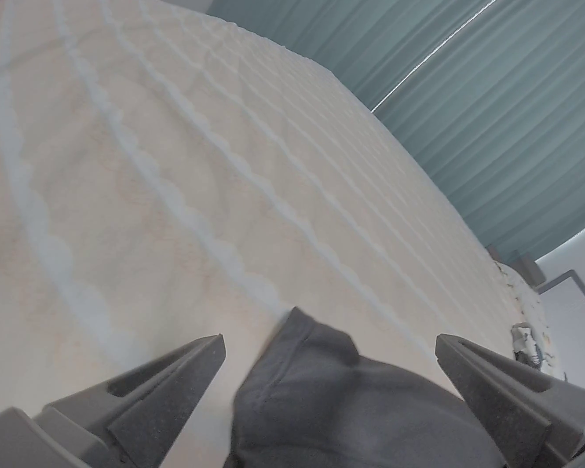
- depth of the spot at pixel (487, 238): 1346 millimetres.
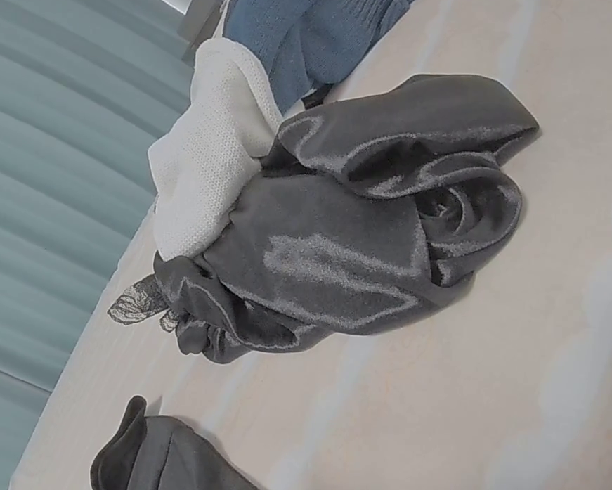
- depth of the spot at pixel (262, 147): 254 millimetres.
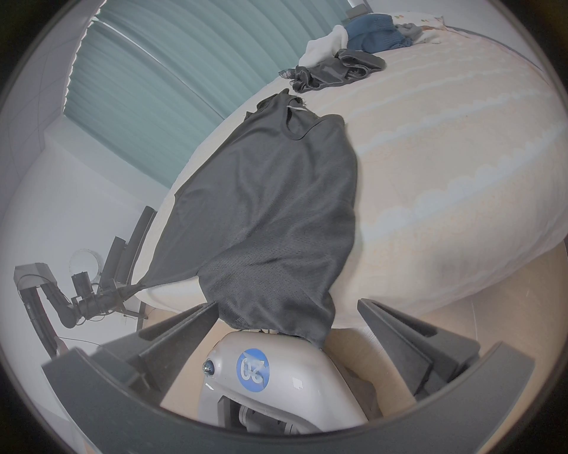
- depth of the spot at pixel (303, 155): 170 millimetres.
